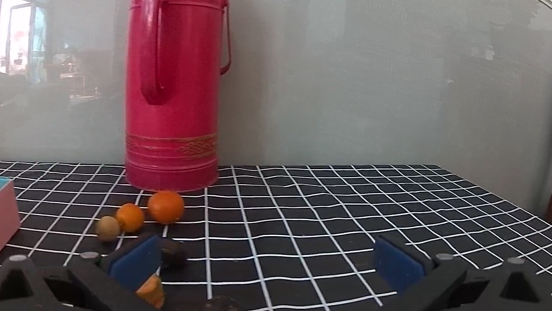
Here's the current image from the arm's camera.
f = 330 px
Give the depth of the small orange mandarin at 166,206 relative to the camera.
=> 341mm
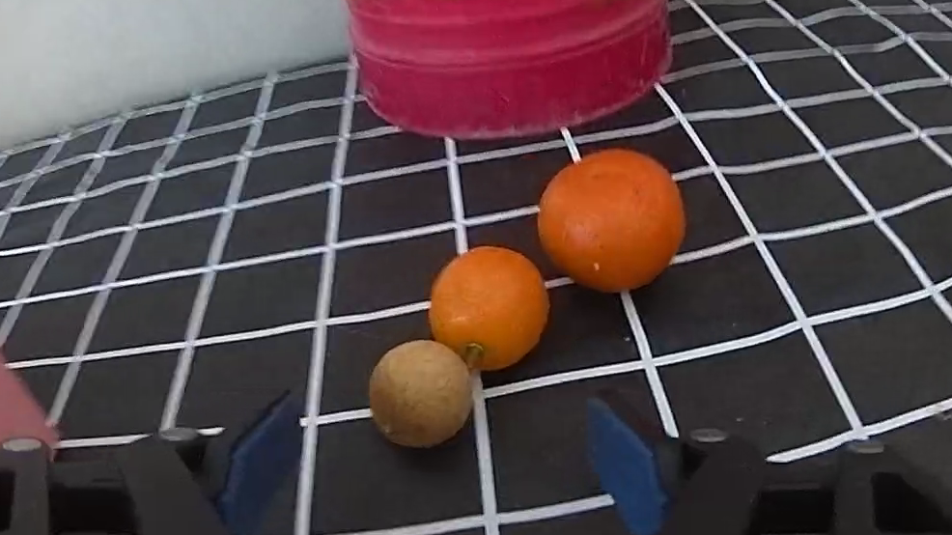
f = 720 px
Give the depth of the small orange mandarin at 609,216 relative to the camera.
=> 186mm
